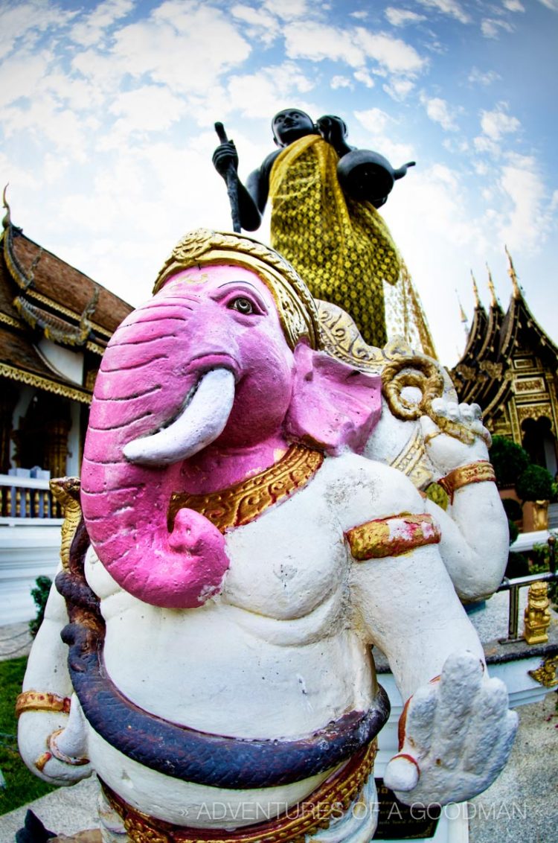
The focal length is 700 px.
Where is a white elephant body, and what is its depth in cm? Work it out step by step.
Location: (263, 576)
Opposite edges: (220, 235), (296, 838)
Size in pixels = √((296 − 220)² + (838 − 235)²) = 608 px
Real size ≈ 91.5 cm
Depth = focal length × real size ÷ size in pixels = 700 × 91.5 ÷ 608 = 105.3 cm
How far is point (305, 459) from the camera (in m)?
1.159
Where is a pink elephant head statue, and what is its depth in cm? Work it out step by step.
Location: (206, 408)
Opposite edges: (122, 587), (280, 260)
Size in pixels = √((280 − 122)² + (587 − 260)²) = 363 px
Real size ≈ 54.0 cm
Depth = focal length × real size ÷ size in pixels = 700 × 54.0 ÷ 363 = 104.1 cm
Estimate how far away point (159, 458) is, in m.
0.955
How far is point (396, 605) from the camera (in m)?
1.057
